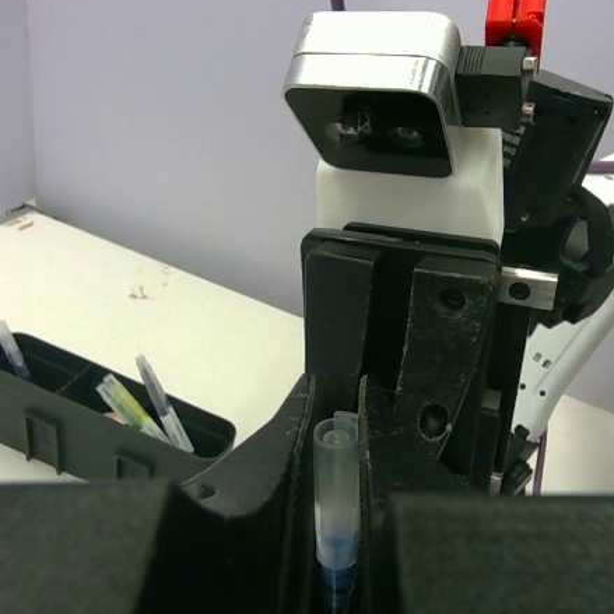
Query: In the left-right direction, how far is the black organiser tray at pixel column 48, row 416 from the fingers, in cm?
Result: 27.0 centimeters left.
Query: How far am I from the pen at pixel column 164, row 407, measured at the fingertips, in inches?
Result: approx 14.9 inches
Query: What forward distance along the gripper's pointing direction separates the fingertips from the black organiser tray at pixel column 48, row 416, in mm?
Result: About 176 millimeters.
